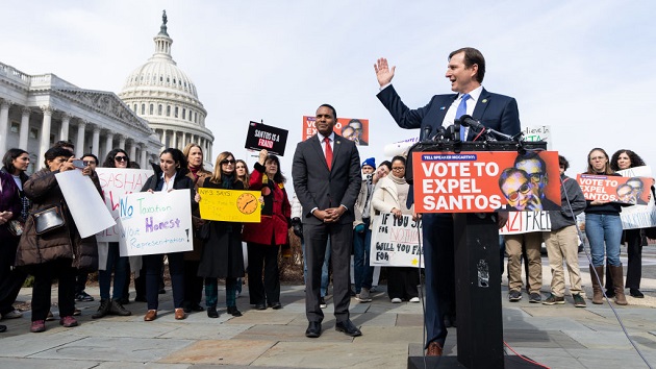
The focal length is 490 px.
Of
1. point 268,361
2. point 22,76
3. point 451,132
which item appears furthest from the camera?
point 22,76

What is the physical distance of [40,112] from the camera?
2339 inches

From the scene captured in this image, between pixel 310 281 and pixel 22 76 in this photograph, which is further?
pixel 22 76

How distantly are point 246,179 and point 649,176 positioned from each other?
5.84m

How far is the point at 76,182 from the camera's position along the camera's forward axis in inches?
199

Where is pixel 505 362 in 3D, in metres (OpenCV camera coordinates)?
(0.98, 0.98, 2.73)

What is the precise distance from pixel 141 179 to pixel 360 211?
3.15 meters

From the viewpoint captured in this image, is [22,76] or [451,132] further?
[22,76]

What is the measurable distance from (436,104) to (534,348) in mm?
1915

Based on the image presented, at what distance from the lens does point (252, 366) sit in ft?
10.3

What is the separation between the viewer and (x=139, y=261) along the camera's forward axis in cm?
609

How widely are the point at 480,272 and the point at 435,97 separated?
1.51m

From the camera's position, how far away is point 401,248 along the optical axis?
699 cm

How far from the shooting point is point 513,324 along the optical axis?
15.9ft

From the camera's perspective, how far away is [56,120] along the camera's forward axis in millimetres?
62750

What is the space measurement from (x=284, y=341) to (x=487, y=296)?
79.8 inches

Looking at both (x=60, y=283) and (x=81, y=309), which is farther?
(x=81, y=309)

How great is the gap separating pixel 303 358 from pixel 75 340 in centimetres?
212

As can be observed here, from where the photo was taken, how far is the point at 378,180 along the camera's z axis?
23.9ft

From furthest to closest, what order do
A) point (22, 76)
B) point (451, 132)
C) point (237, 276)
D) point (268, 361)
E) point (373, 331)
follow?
point (22, 76)
point (237, 276)
point (373, 331)
point (268, 361)
point (451, 132)

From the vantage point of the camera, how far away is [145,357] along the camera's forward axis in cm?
349

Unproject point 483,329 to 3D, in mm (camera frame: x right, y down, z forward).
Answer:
(798, 745, 2525)

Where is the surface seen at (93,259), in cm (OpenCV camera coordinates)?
(-243, 77, 509)
